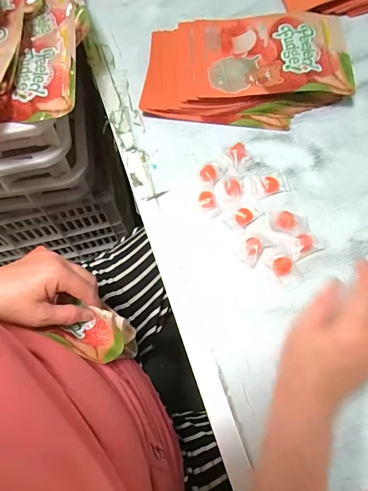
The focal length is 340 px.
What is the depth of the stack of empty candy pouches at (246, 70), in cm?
50.4
